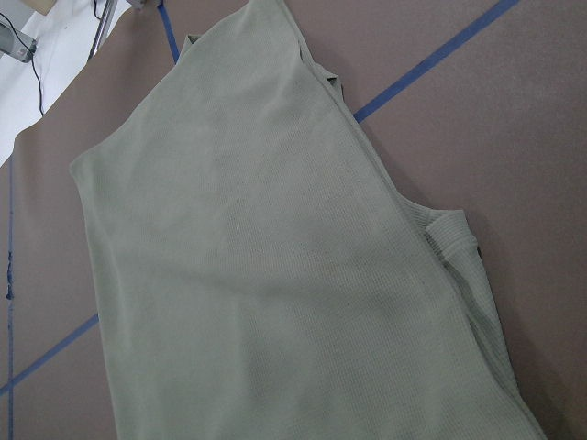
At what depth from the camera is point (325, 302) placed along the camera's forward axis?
0.984 ft

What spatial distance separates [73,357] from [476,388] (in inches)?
16.62

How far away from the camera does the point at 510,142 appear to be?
0.26 m

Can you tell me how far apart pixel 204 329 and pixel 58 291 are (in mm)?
269

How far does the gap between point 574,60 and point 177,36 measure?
0.43 m

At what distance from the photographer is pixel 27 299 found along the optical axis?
0.56m

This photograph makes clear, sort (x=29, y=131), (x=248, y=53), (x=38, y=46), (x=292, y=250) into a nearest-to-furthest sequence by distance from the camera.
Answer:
(x=292, y=250) → (x=248, y=53) → (x=29, y=131) → (x=38, y=46)

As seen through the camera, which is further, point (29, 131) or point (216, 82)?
point (29, 131)

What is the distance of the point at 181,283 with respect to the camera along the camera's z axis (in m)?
0.39

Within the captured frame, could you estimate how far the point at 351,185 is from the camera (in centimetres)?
31.0

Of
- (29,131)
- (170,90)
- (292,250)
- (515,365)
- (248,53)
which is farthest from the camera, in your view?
(29,131)

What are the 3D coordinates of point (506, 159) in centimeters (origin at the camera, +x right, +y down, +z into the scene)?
(12.9, -3.6, 25.8)

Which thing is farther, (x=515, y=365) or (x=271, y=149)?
(x=271, y=149)

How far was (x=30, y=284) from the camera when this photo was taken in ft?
1.87

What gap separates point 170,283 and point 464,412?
10.66 inches

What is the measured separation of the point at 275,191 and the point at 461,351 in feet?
0.61

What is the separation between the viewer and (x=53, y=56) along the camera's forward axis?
3.359 ft

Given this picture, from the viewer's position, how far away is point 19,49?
109.5 cm

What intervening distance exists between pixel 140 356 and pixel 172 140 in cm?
22.4

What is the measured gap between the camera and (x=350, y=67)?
0.35m

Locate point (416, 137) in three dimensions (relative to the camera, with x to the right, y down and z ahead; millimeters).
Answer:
(85, -56, 296)

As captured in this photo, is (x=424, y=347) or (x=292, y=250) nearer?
(x=424, y=347)

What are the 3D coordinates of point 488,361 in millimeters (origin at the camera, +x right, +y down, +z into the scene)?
(106, 78, 231)
